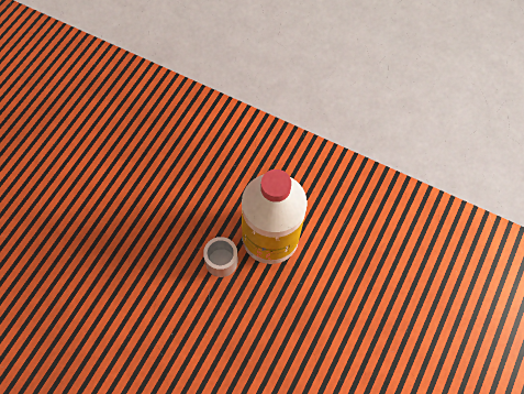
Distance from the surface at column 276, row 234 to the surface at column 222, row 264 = 11.1 cm
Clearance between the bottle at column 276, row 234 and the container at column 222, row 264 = 1.3 cm
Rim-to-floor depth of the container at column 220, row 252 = 2.9 cm
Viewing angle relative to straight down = 25°
